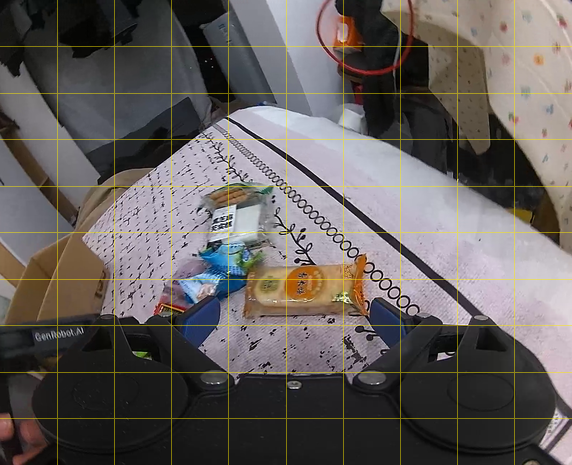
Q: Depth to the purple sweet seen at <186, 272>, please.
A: Roughly 23.8 cm
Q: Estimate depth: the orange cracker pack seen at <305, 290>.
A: Roughly 18.9 cm
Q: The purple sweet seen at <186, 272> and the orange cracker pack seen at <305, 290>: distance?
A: Roughly 11.8 cm
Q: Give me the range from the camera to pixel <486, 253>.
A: Roughly 16.4 cm
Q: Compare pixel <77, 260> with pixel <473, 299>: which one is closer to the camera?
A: Pixel <473, 299>
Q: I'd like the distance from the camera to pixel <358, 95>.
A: Roughly 70.2 cm
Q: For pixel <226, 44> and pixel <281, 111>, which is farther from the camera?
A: Pixel <226, 44>
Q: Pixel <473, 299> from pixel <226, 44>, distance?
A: Roughly 148.4 cm
